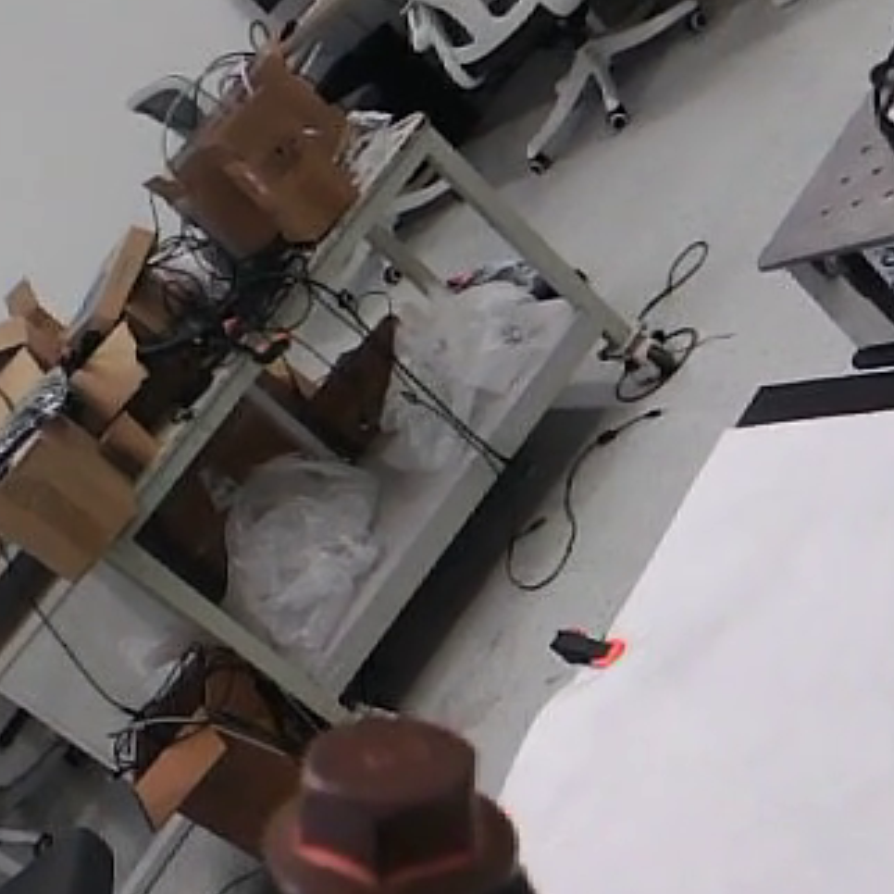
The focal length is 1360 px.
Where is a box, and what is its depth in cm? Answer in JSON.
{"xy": [62, 503], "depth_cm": 215.1}
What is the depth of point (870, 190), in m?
0.749
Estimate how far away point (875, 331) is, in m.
0.793
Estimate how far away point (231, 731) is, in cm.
234.7
